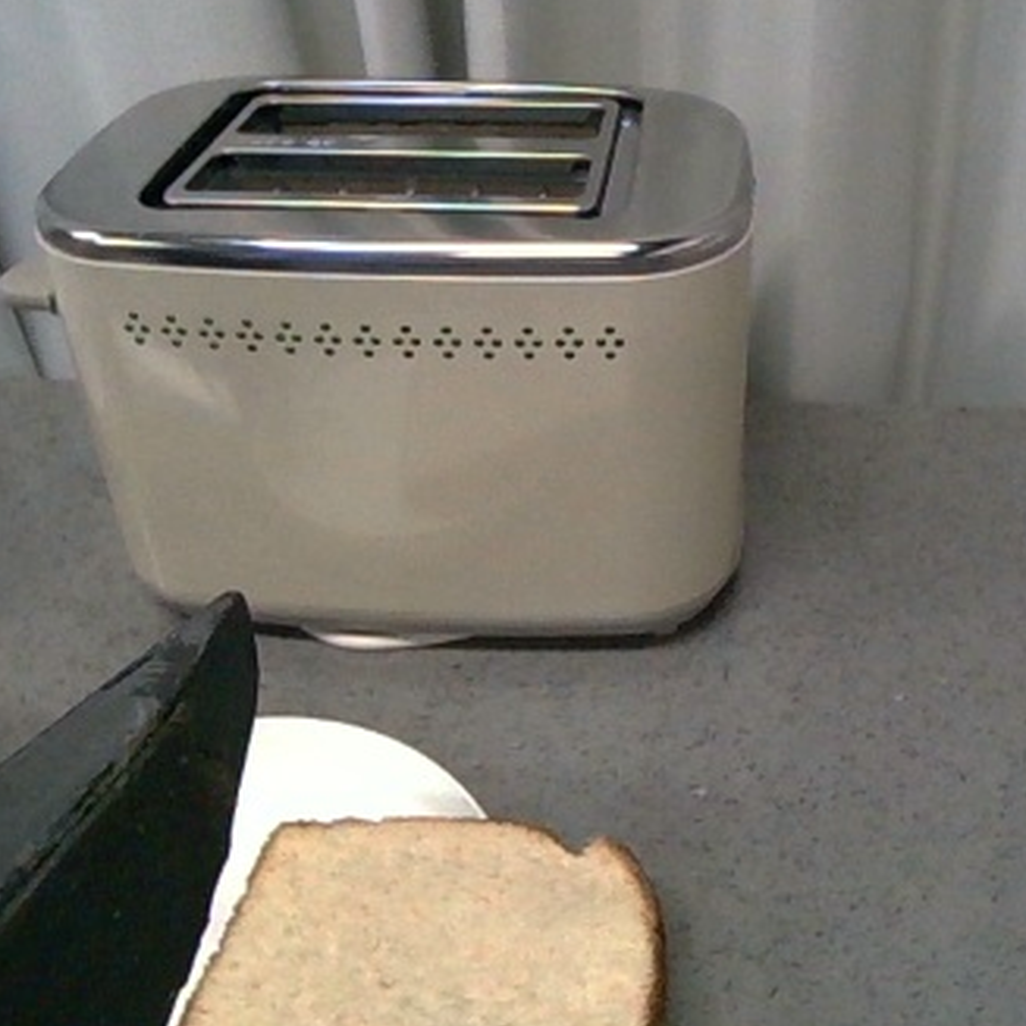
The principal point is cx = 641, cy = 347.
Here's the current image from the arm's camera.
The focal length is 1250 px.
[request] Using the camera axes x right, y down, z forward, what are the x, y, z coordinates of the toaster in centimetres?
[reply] -7.8, 0.0, 41.2
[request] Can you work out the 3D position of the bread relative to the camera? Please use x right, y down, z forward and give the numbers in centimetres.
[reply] -6.2, 17.3, 35.1
